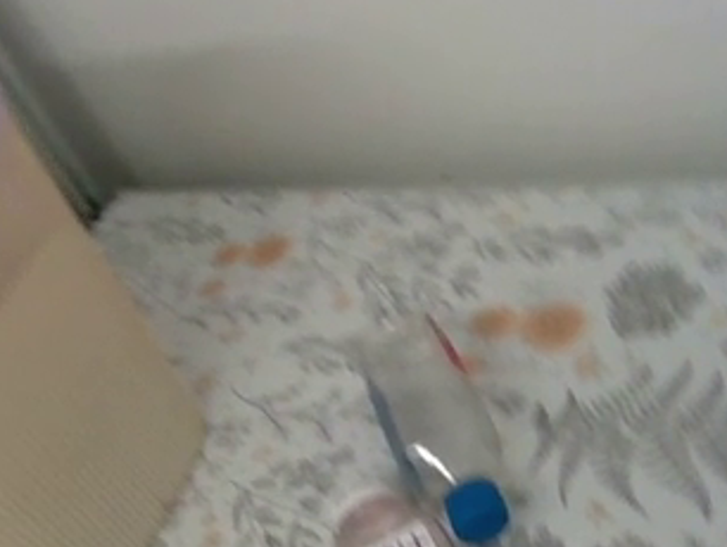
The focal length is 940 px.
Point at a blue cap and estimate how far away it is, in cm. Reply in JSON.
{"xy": [473, 505], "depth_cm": 47.8}
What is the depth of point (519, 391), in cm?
56.4
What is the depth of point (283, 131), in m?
0.829
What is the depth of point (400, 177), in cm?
80.3
